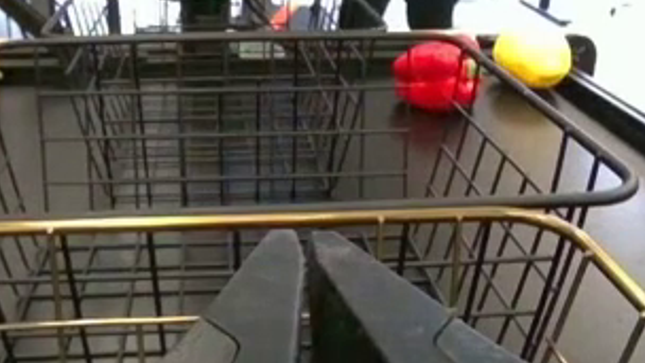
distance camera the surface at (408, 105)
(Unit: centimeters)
I'd estimate 68.1 cm.
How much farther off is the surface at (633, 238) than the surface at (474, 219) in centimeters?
I'd say 24.7 cm.
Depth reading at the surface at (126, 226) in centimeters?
I'd estimate 21.1 cm.
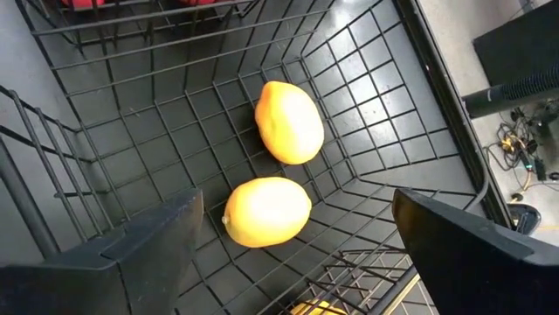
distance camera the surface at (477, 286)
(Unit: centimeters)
I'd estimate 6.9 cm.
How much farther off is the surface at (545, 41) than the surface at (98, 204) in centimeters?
I'd say 162.2 cm.
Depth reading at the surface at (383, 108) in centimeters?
I'd estimate 38.3 cm.
